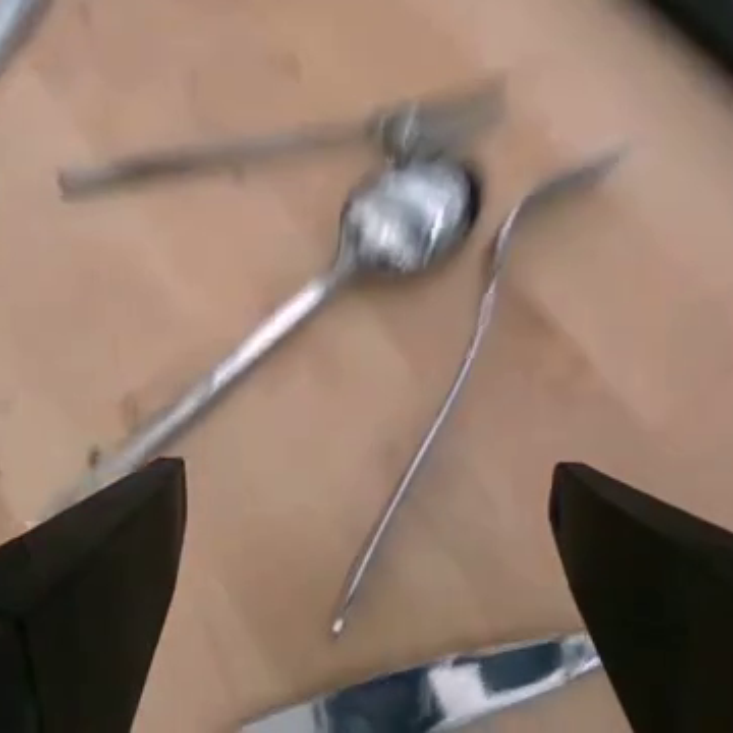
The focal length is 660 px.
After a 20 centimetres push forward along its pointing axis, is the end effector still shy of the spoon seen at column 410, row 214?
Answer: Nope.
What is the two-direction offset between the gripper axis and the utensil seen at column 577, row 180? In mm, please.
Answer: Right 87 millimetres, then up 37 millimetres.
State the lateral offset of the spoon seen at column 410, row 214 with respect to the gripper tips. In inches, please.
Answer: Right 1.0 inches.
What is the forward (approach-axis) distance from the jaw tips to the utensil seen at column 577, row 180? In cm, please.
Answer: Approximately 15.1 centimetres.
